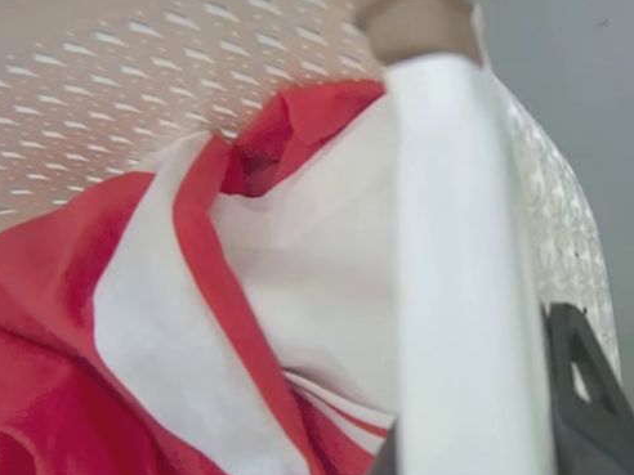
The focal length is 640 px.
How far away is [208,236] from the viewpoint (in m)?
0.17

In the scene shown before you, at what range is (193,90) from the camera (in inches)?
7.18

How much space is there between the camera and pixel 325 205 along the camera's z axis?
0.518 feet

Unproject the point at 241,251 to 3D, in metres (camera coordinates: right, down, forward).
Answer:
(-0.018, 0.004, 0.168)

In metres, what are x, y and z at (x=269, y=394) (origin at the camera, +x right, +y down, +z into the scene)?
(-0.011, 0.038, 0.159)

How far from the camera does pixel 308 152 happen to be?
0.553ft

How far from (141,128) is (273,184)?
0.05 metres

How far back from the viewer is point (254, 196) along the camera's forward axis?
0.18 metres

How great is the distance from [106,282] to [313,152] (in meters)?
0.06

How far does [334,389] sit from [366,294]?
0.086 ft

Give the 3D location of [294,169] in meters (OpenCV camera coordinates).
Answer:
(-0.005, -0.018, 0.171)

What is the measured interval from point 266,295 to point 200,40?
6.2 centimetres

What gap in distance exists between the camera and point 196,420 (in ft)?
0.54

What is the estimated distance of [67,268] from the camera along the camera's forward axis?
18.3 centimetres

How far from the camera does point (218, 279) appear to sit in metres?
0.16

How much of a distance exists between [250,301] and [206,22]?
6.5 centimetres

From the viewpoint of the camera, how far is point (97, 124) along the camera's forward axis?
0.21m
